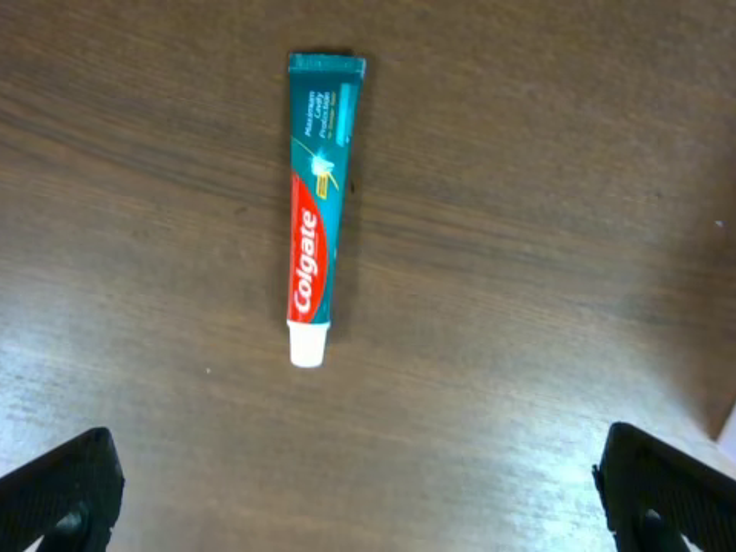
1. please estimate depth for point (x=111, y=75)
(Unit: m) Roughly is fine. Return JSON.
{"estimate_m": 0.23}
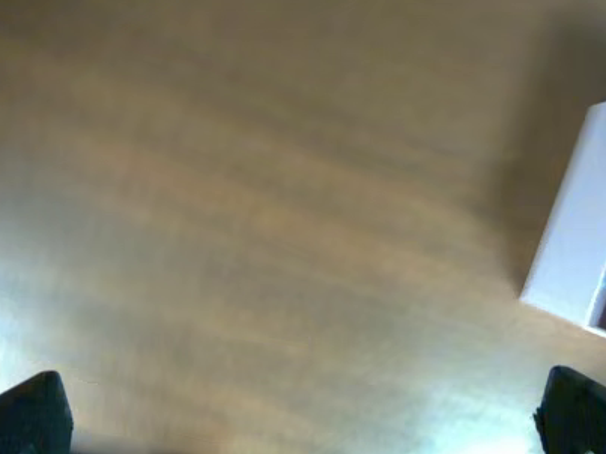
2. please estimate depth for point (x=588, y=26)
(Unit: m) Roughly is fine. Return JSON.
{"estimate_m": 0.42}
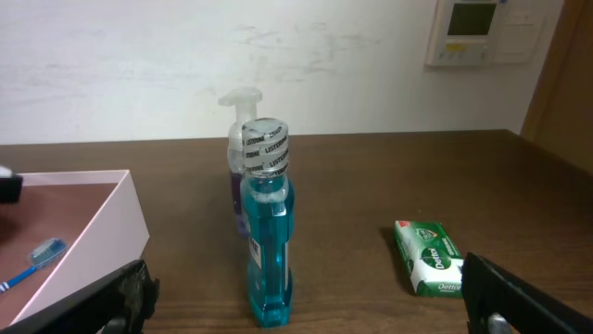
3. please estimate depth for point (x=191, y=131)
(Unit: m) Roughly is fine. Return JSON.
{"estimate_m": 0.62}
